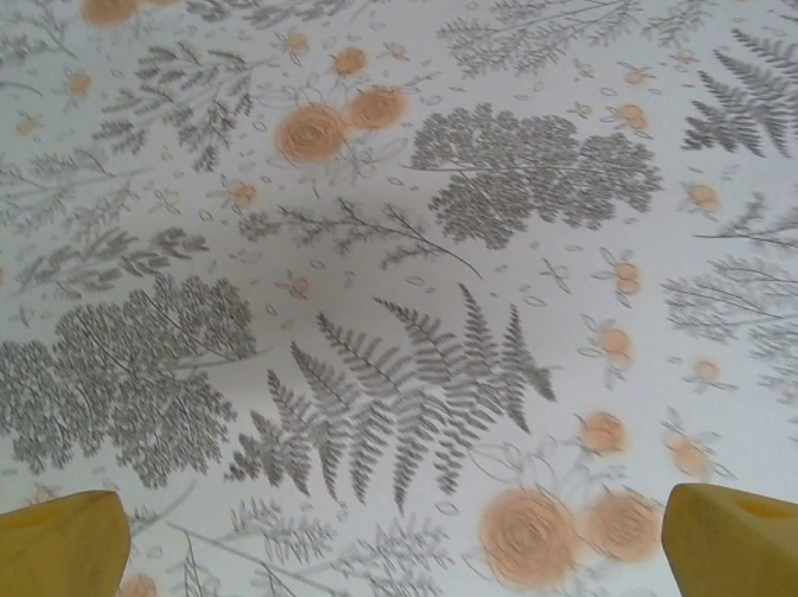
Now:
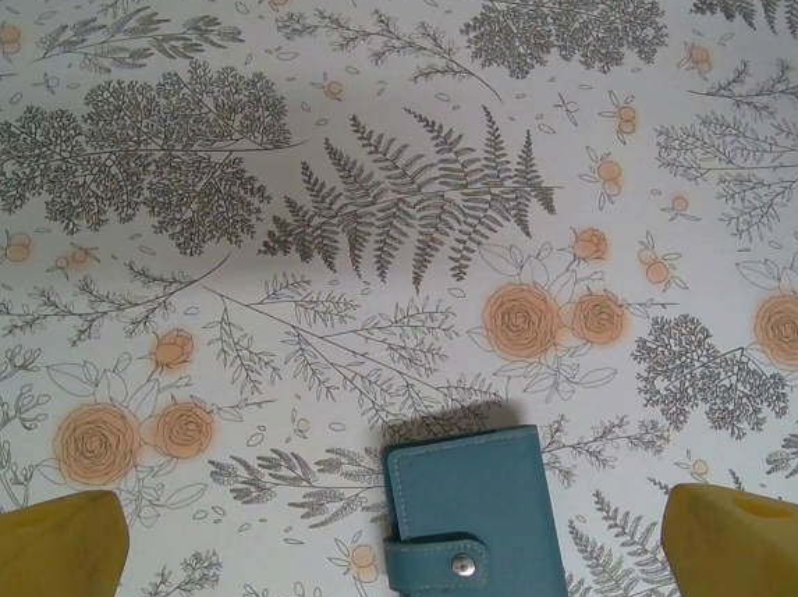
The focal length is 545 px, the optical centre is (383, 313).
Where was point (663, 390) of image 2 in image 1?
out of view
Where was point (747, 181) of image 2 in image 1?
[787, 333]
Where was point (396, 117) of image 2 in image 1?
[366, 309]
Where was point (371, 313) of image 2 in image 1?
[349, 542]
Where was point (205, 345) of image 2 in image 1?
[168, 594]
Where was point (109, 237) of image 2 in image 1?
[73, 473]
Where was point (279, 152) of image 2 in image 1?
[244, 362]
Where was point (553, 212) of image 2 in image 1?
[553, 398]
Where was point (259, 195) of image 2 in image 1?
[225, 413]
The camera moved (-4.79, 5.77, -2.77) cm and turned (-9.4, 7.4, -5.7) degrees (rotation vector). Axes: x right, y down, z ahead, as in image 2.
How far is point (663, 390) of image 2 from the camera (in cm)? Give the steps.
Match in image 1: out of view, so can't triangulate
Depth by eye ~ 27.8 cm
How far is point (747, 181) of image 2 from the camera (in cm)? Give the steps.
Match in image 1: (787, 333)
Lens distortion: small
With the camera's turn undone = (787, 333) rotated by (9.4, -7.4, 5.7) degrees = (688, 279)
Parallax in y = 279 - 181 = 98 px
Pixels from centre = 279 - 313 = -34 px
Depth = (focal length * move down - pixels from centre * move ahead) / parallax = (545 * 5.77 - (-34) * (-2.77)) / 98 = (3144.65 - 94.18) / 98 = 3050.47 / 98 = 31.1 cm
